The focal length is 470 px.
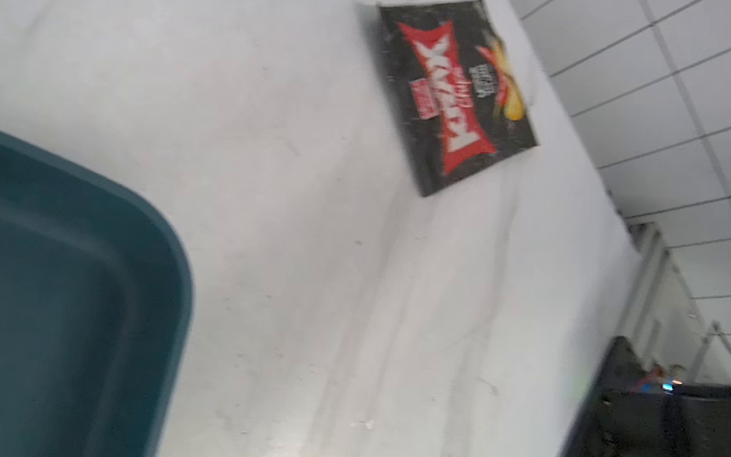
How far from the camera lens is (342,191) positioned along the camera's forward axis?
375 millimetres

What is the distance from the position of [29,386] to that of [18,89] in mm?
151

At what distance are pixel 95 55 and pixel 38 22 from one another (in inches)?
1.30

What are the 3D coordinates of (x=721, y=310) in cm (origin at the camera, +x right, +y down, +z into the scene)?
(47.2, 10.9, 73.2)

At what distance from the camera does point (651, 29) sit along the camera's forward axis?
609 millimetres

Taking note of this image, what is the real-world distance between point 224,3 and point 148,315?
21.9 cm

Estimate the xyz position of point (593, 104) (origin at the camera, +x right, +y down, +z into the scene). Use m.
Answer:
(0.281, -0.145, 0.677)

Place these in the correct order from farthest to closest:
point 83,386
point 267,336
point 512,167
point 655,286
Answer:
point 655,286 > point 512,167 > point 267,336 > point 83,386

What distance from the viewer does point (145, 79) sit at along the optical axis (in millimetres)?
287

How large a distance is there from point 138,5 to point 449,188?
11.48 inches

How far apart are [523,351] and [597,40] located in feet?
1.236

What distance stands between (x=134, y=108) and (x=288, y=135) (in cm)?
11.3

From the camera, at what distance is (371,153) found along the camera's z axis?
403 mm

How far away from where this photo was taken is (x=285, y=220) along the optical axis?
335 millimetres

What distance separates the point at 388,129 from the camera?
1.383 ft

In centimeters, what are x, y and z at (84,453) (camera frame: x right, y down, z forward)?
(-14.6, 11.0, 22.0)

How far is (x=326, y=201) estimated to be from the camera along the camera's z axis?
0.362 metres

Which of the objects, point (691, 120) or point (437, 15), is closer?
point (437, 15)

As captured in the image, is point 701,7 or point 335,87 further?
point 701,7

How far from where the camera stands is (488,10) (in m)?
0.563

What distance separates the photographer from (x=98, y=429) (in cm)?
22.6

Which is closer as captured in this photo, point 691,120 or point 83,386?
point 83,386

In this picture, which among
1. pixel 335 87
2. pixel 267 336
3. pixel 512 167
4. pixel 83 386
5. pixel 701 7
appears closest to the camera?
pixel 83 386
